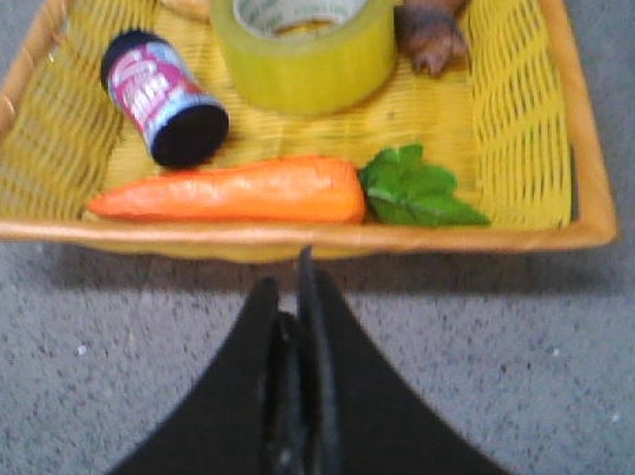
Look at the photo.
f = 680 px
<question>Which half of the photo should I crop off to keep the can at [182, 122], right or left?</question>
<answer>Right</answer>
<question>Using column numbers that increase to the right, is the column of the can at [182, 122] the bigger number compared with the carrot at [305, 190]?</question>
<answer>No</answer>
